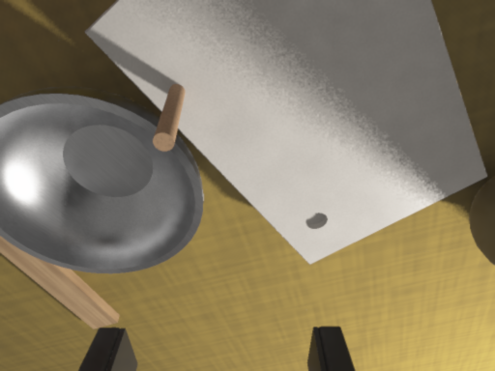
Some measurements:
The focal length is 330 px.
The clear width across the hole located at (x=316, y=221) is 0.4 inches.
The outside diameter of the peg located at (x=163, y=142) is 0.2 inches.
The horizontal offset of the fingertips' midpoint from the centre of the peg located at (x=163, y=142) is 2.7 inches.
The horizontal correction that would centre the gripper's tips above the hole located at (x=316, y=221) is 1.9 inches.
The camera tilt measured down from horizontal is 53°.
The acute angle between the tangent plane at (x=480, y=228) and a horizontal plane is 86°.
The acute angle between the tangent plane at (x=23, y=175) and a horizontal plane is 44°.
